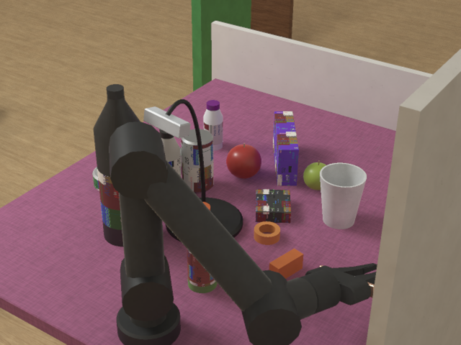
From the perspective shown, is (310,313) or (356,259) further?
(356,259)

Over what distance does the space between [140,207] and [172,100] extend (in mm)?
2624

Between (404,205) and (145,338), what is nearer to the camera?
(404,205)

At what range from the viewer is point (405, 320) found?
883 mm

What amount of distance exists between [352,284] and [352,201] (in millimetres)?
326

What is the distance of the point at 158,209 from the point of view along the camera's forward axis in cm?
105.2

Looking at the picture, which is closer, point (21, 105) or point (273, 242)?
point (273, 242)

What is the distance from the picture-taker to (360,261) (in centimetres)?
139.6

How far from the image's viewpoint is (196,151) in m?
1.53

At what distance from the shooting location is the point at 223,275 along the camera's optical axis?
106.0cm

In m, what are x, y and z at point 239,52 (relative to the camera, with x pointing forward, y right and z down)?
(1.991, 0.024, -0.316)

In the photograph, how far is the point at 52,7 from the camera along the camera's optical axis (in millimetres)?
4778

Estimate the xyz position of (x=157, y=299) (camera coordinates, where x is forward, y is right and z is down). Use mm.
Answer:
(1149, -111, 193)

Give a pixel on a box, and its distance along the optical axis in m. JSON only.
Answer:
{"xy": [273, 205], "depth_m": 1.503}

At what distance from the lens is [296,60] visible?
1900mm

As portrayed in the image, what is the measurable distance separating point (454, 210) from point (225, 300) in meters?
0.50

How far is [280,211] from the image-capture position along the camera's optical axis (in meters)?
1.49

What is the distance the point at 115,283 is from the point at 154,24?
3.40 metres
